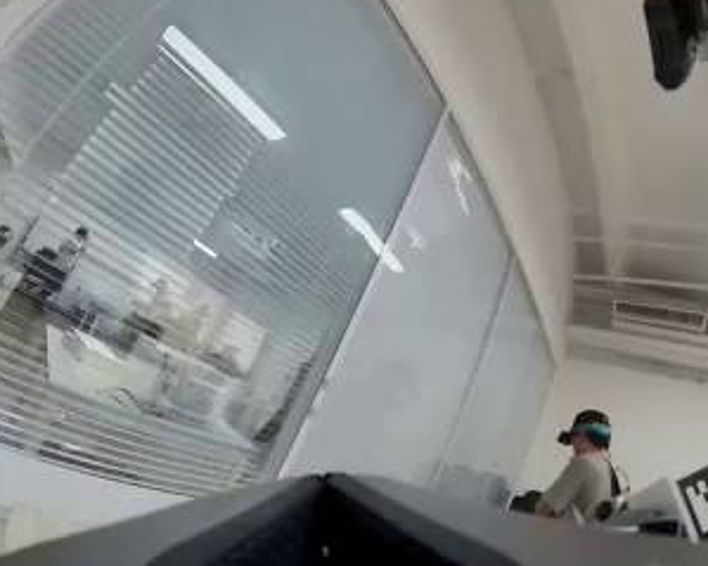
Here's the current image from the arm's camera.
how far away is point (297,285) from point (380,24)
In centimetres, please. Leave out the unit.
96.0
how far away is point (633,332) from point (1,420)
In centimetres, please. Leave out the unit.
428.1
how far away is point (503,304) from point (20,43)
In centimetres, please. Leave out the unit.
225.7
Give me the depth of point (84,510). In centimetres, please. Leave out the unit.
46.4
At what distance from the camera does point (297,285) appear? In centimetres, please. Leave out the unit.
96.3
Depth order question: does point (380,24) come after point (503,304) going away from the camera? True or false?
False.
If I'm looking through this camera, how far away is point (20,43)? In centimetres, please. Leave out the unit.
41.9
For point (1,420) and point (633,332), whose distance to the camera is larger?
point (633,332)
